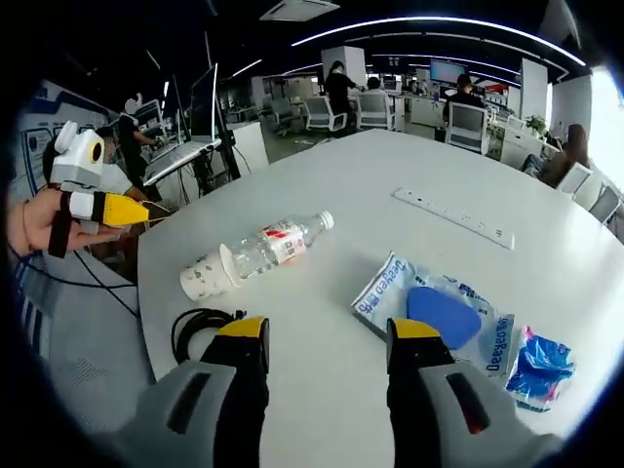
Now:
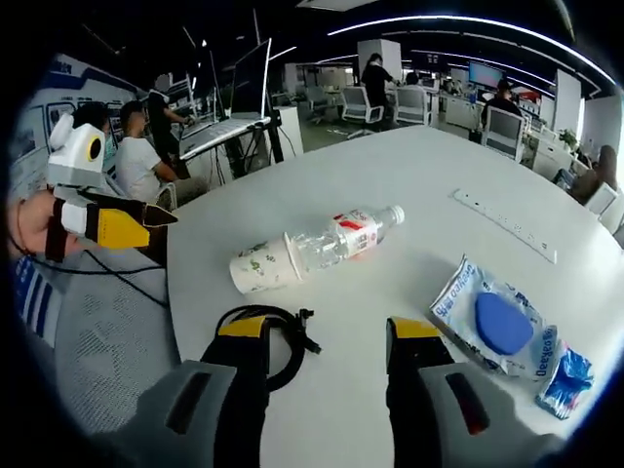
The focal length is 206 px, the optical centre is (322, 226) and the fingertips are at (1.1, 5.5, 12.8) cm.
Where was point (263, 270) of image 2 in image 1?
[204, 278]
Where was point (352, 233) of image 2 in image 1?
[277, 241]
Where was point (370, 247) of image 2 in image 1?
[300, 252]
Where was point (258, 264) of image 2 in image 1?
[200, 273]
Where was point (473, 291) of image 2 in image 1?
[404, 286]
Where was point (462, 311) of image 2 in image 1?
[390, 307]
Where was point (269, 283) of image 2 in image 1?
[210, 289]
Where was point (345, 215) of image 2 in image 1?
[273, 226]
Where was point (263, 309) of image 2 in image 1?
[206, 312]
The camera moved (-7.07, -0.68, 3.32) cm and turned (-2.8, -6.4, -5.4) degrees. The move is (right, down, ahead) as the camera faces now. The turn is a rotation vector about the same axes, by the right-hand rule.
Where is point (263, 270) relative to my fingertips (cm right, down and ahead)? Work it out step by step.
Same point in image 1: (204, 278)
Lens distortion: too large to triangulate
Depth by eye ≈ 23.0 cm
Right of the camera ≈ -6.9 cm
Down from the camera ≈ 5.1 cm
From the fingertips = (right, down, depth) - fingertips = (-6.9, 5.1, 23.0) - (1.1, 5.5, 12.8) = (-8.0, -0.4, 10.2) cm
Between the fingers? no
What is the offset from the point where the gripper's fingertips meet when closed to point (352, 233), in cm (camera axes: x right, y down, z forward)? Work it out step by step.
Same point in image 1: (277, 241)
Lens distortion: small
Corrected for the turn = (277, 241) rotated by (2.8, 6.4, 5.4) degrees = (300, 228)
Disparity in x = 300 - 352 = -52 px
Pixels from centre = 300 - 322 = -22 px
Depth = (focal length * move right - pixels from centre * move ahead) / disparity = (206 * (-7.07) - (-22) * 3.32) / (-52) = (-1456.42 - (-73.04)) / (-52) = -1383.38 / (-52) = 26.6 cm
Right of the camera = (x - centre x) * depth / focal length = (352 - 322) * 26.6 / 206 = 3.9 cm
Down from the camera = (y - centre y) * depth / focal length = (233 - 226) * 26.6 / 206 = 0.9 cm
From the fingertips = (right, down, depth) - fingertips = (3.9, 0.9, 26.6) - (1.1, 5.5, 12.8) = (2.8, -4.6, 13.8) cm
Between the fingers? no
